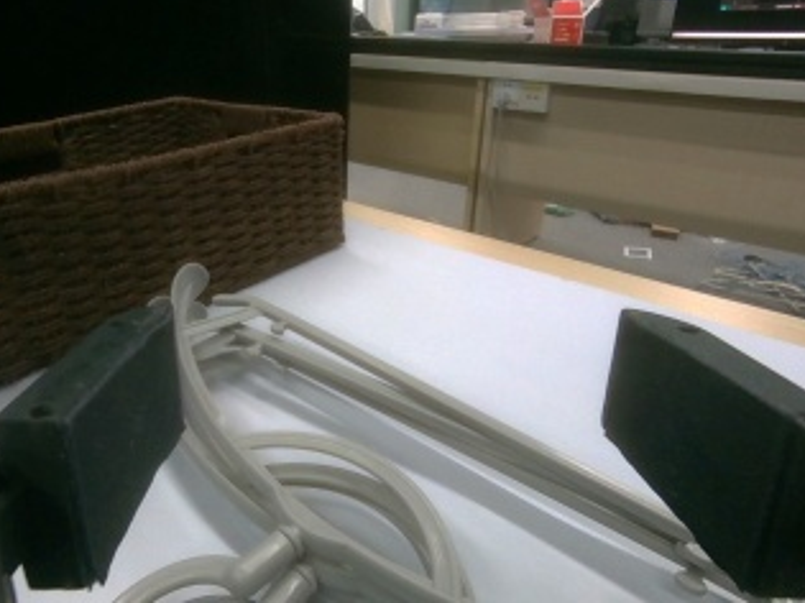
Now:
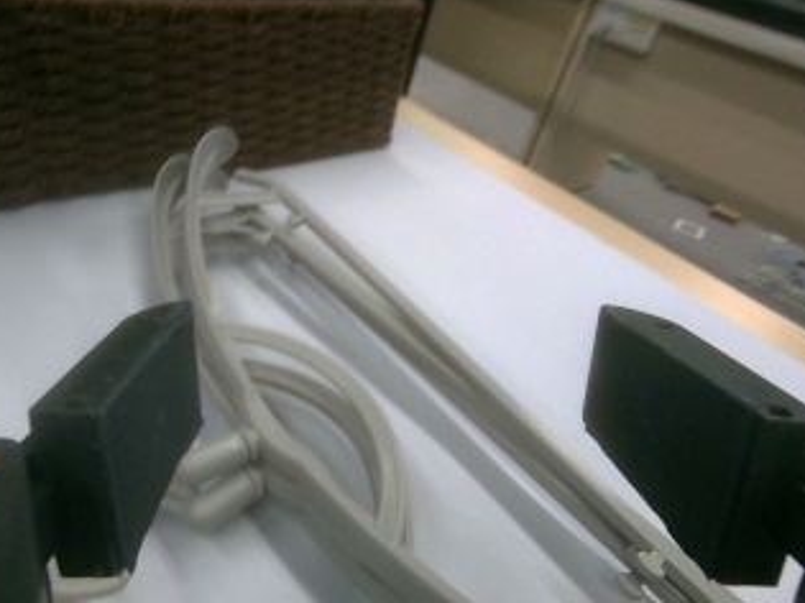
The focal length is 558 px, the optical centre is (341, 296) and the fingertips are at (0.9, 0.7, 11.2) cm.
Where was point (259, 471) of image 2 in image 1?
[308, 566]
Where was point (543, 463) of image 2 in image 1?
[572, 487]
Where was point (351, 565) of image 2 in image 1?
out of view
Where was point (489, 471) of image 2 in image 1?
[524, 511]
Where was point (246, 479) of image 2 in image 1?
[297, 576]
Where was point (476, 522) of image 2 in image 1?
[527, 562]
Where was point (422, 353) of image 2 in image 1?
[431, 417]
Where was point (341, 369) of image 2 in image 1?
[359, 451]
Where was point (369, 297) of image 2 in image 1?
[366, 379]
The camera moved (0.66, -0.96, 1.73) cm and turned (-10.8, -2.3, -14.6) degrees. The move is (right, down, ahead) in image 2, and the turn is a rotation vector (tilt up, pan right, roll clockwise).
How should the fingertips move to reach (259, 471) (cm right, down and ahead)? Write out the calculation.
Same point in image 1: (308, 566)
Lens distortion: small
Without the rotation = (308, 566) rotated by (10.8, 2.3, 14.6) degrees = (282, 433)
Shift in y = 433 - 471 = -38 px
Pixels from centre = 433 - 296 = 137 px
Depth = (focal length × move down - pixels from centre × move ahead) / shift = (558 × (-0.96) - 137 × 1.73) / (-38) = (-535.68 - 237.01) / (-38) = -772.69 / (-38) = 20.3 cm
Right of the camera = (x - centre x) × depth / focal length = (259 - 341) × 20.3 / 558 = -3.0 cm
Down from the camera = (y - centre y) × depth / focal length = (471 - 296) × 20.3 / 558 = 6.4 cm
Offset = (right, down, depth) - fingertips = (-3.0, 6.4, 20.3) - (0.9, 0.7, 11.2) = (-3.9, 5.7, 9.1) cm
Between the fingers? no
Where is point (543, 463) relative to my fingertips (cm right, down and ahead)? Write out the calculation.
Same point in image 1: (572, 487)
Lens distortion: small
Without the rotation = (572, 487) rotated by (10.8, 2.3, 14.6) degrees = (544, 430)
Shift in y = 430 - 463 = -33 px
Pixels from centre = 430 - 296 = 134 px
Depth = (focal length × move down - pixels from centre × move ahead) / shift = (558 × (-0.96) - 134 × 1.73) / (-33) = (-535.68 - 231.82) / (-33) = -767.5 / (-33) = 23.3 cm
Right of the camera = (x - centre x) × depth / focal length = (543 - 341) × 23.3 / 558 = 8.4 cm
Down from the camera = (y - centre y) × depth / focal length = (463 - 296) × 23.3 / 558 = 7.0 cm
Offset = (right, down, depth) - fingertips = (8.4, 7.0, 23.3) - (0.9, 0.7, 11.2) = (7.5, 6.3, 12.1) cm
Between the fingers? no
